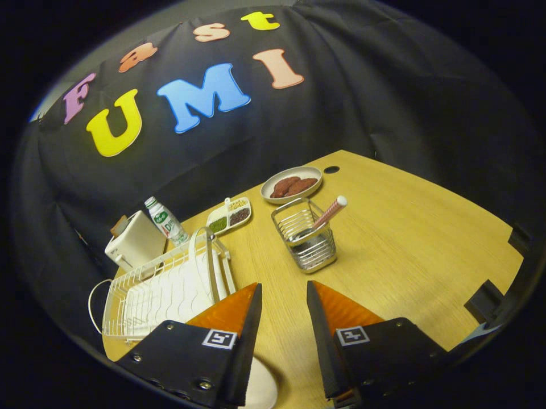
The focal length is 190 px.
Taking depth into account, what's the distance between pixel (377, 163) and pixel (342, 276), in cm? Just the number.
45.3

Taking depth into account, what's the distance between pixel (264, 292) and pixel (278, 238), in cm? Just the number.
14.5

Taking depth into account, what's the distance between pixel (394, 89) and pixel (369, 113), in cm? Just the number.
21.6

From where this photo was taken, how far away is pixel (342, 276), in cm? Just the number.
25.3

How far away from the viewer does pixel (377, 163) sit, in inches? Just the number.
20.6

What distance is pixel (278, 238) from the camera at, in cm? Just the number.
39.5

